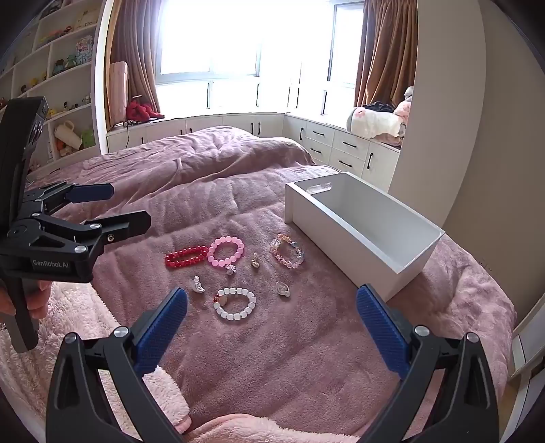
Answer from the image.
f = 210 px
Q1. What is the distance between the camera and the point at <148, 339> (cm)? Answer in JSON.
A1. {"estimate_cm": 6.3}

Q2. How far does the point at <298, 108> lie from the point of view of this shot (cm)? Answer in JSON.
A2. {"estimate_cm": 270.0}

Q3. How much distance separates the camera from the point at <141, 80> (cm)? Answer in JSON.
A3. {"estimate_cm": 133.2}

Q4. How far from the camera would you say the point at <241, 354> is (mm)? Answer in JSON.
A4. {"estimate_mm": 239}

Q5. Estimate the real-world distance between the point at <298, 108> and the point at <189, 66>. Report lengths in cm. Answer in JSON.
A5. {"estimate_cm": 165.2}

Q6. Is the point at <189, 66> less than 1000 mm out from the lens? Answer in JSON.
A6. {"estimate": false}

